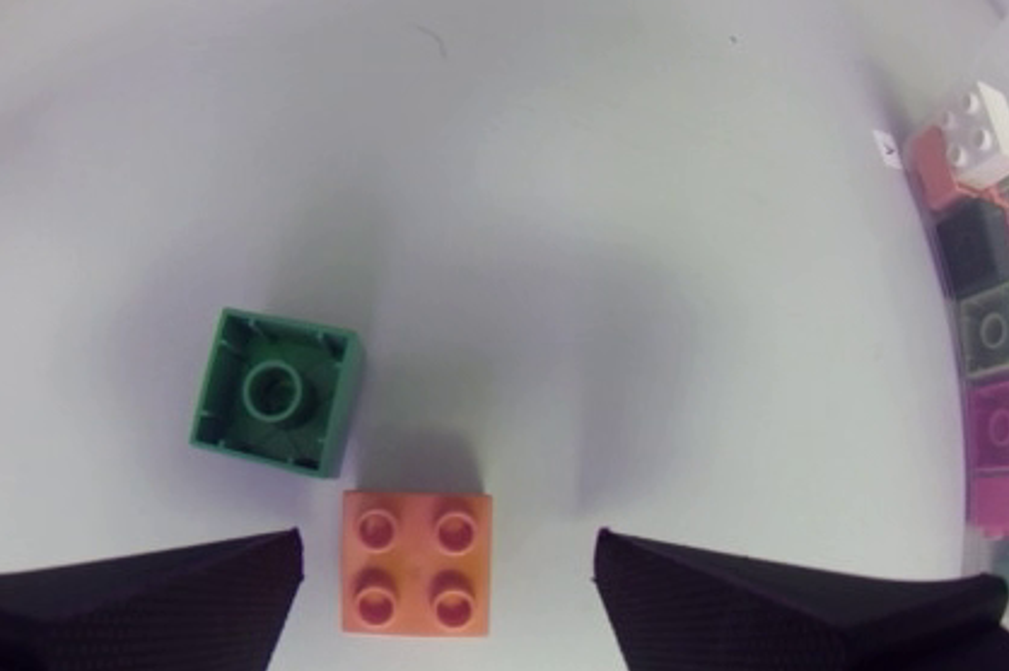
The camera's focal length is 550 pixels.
Width-wise, the orange brick comes in at 1.2 in.
